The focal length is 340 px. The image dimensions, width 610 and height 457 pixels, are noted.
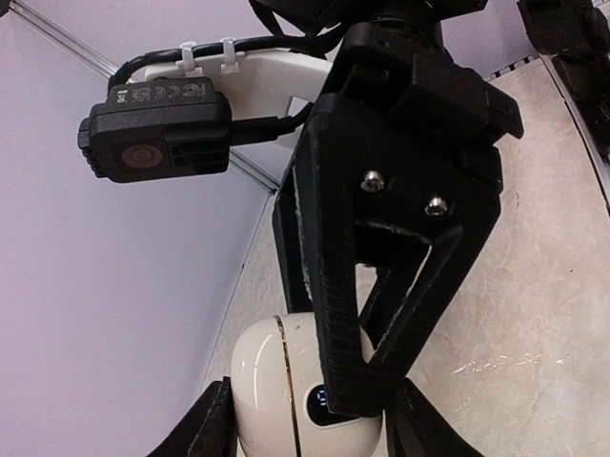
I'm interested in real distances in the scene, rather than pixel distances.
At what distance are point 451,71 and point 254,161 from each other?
834 millimetres

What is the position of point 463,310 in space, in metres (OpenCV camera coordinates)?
(0.161, 0.083, 0.312)

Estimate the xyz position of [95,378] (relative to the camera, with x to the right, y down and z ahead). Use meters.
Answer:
(-0.412, 0.293, 0.526)

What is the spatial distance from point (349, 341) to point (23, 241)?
0.703m

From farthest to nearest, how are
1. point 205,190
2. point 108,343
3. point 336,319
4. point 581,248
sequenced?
point 205,190
point 108,343
point 581,248
point 336,319

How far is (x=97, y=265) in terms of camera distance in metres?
0.595

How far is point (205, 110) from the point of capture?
0.320ft

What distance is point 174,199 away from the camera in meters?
0.751

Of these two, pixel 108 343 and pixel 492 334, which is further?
pixel 108 343

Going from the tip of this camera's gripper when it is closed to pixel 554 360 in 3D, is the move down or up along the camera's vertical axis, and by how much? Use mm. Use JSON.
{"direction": "down", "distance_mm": 59}

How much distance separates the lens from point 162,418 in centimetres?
58.7

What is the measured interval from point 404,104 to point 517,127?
1.57 inches

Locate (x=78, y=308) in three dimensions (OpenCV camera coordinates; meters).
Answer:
(-0.447, 0.157, 0.545)

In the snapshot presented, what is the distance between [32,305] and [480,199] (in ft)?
2.334

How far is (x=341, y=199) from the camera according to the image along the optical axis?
0.085 meters

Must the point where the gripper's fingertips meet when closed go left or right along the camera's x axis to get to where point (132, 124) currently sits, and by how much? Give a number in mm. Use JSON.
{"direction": "left", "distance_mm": 55}

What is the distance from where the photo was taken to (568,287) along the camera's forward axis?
0.234 meters

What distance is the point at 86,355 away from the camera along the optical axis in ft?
1.735

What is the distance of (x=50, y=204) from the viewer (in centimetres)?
55.3

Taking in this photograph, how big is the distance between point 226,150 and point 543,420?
0.294 metres

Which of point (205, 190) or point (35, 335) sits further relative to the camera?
point (205, 190)

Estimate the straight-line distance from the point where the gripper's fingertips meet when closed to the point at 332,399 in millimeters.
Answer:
18

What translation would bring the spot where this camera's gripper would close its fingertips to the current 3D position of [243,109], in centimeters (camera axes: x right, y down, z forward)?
(-2.5, -9.5, 2.4)

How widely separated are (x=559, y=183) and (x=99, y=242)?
77.2 cm

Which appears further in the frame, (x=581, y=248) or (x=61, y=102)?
(x=61, y=102)

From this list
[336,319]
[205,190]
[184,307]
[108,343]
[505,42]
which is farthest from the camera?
[205,190]

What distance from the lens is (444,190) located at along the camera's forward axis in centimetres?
9.0
